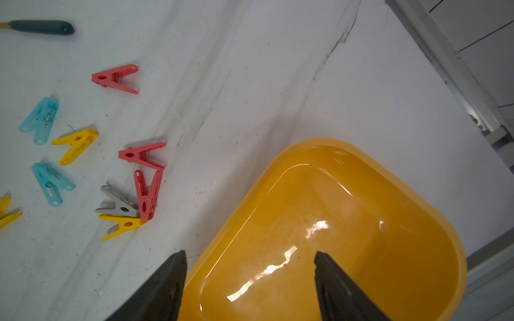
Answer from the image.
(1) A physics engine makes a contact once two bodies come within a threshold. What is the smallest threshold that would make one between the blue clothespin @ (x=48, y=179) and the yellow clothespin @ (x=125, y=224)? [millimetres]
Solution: 54
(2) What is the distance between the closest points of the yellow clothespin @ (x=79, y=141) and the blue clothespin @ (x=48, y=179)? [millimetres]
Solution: 16
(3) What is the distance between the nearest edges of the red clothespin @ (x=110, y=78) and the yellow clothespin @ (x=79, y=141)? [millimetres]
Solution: 51
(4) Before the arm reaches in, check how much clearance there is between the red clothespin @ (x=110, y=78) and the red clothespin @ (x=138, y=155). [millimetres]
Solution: 60
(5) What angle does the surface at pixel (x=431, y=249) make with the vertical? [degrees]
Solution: 13
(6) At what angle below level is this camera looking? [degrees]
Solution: 86
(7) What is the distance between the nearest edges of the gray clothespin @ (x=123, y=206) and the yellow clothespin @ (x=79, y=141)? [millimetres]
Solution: 52
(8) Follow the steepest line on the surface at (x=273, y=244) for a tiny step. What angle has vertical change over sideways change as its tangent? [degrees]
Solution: 0
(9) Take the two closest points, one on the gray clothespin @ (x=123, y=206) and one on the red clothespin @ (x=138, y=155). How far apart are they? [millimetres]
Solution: 37
